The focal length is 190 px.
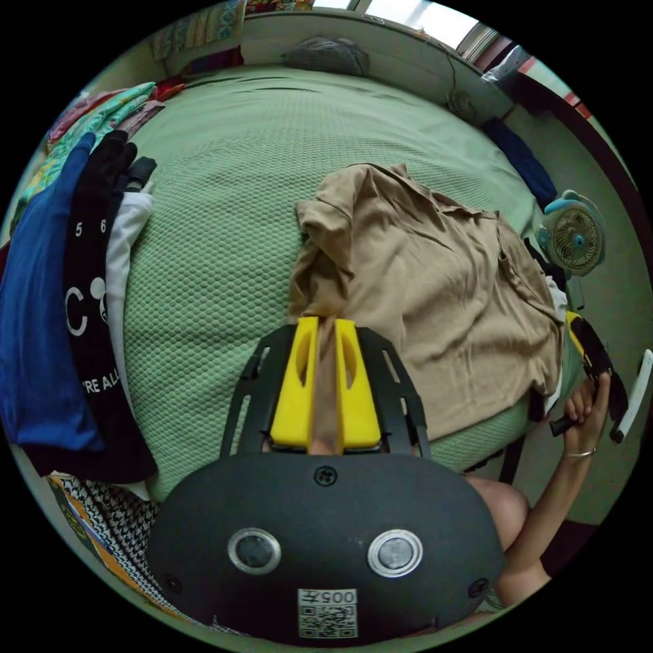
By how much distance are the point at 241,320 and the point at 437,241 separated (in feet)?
0.85

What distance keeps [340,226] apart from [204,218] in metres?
0.14

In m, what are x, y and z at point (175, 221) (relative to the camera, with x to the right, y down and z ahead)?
(-0.168, -0.119, 0.147)

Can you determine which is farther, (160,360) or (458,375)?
(458,375)

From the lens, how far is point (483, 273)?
0.22 meters

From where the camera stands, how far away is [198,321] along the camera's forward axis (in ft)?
0.49

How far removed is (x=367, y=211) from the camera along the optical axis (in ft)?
0.65

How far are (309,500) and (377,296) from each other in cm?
17.7

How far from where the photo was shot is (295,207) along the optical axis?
18.1 centimetres

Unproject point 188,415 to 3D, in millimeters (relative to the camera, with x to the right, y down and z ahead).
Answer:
(-136, 83, 145)

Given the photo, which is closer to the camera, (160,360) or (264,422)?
(264,422)

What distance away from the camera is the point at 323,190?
17.9cm

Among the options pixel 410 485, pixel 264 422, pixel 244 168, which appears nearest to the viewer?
pixel 410 485

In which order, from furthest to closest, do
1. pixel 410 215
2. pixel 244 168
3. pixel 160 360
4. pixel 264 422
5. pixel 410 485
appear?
pixel 410 215, pixel 244 168, pixel 160 360, pixel 264 422, pixel 410 485

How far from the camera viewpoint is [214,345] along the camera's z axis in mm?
155

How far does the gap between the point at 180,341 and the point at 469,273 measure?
1.143ft

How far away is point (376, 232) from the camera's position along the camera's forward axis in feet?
0.67

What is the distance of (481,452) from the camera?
0.678 feet

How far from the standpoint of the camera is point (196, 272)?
151mm

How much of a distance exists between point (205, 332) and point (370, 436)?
0.521ft

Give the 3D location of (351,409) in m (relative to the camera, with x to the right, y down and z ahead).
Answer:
(0.009, 0.031, 0.073)

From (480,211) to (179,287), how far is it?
1.607ft
